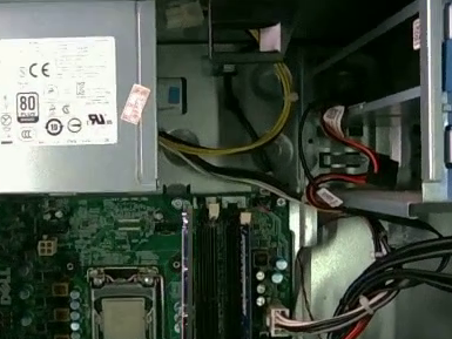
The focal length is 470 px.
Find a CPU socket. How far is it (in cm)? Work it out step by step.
Position in the image: (126, 321)
Endpoints: (92, 321), (156, 321)
Apparent span = 156 − 92 = 64 px
Actual span ≈ 4.5 cm
Distance from the camera = focal length × actual span ÷ apparent span = 470 × 4.5 ÷ 64 = 33.0 cm
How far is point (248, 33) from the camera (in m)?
0.194
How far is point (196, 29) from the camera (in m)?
0.300
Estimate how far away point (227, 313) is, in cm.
32.2
